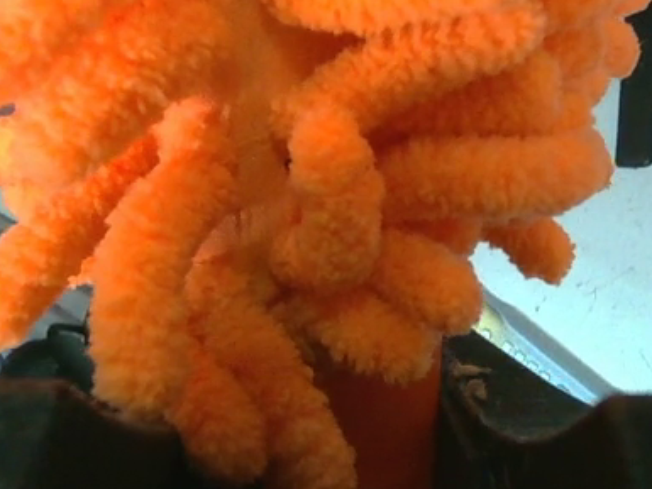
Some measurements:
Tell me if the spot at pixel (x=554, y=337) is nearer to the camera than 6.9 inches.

No

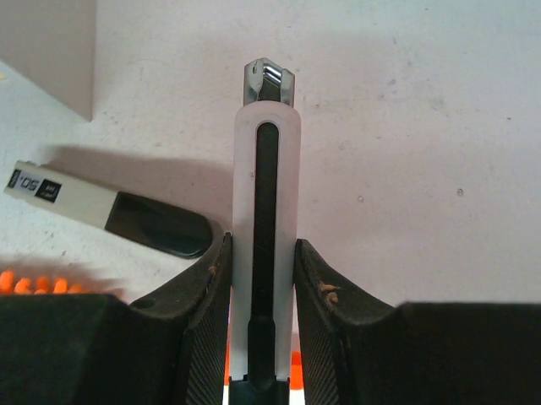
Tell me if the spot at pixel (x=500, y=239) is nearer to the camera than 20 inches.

Yes

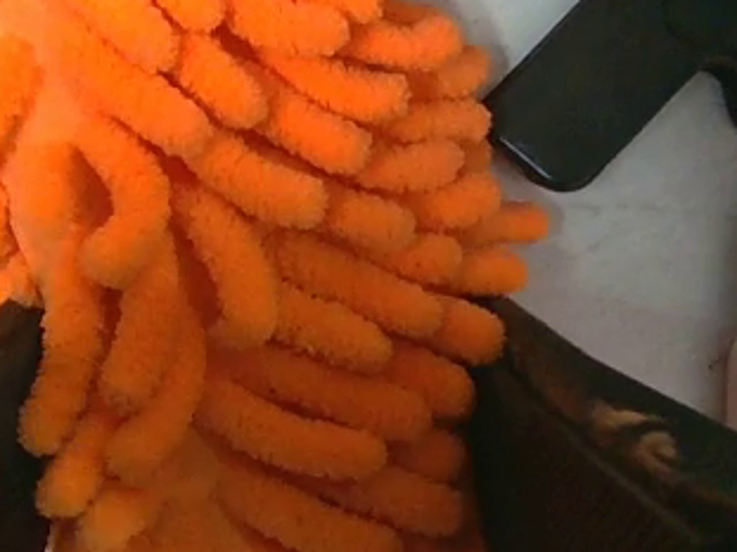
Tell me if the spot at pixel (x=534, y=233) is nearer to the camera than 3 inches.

No

